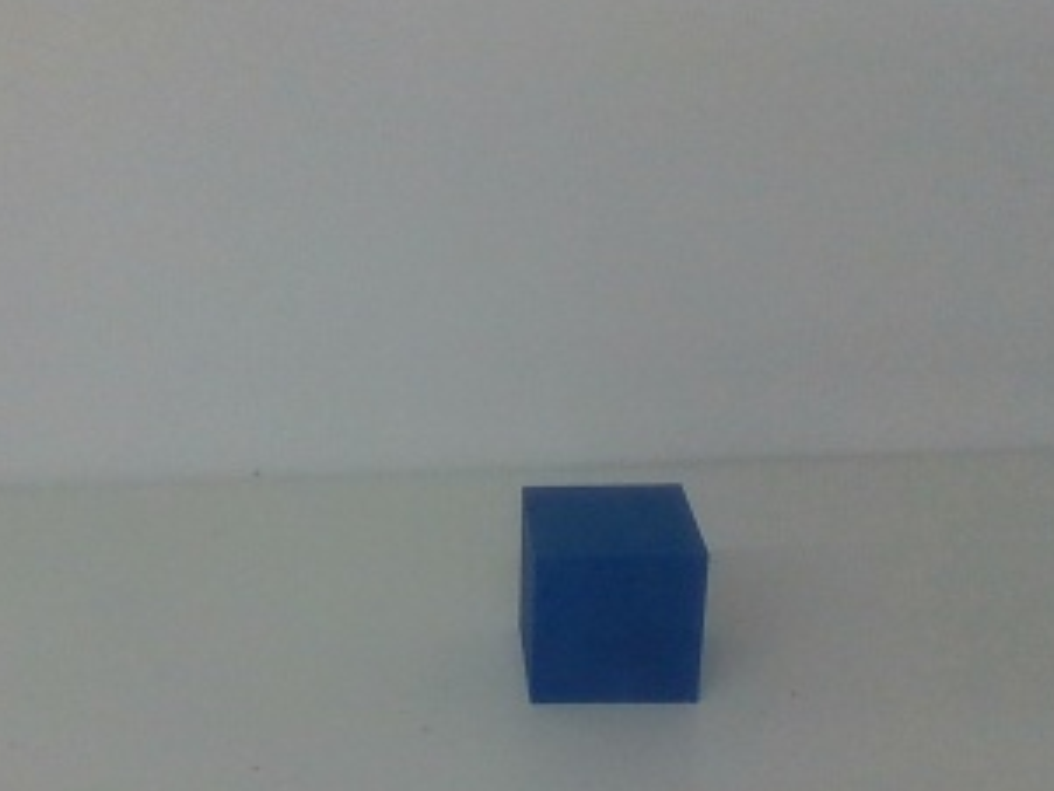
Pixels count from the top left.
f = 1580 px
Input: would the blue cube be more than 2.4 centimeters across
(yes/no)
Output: Yes
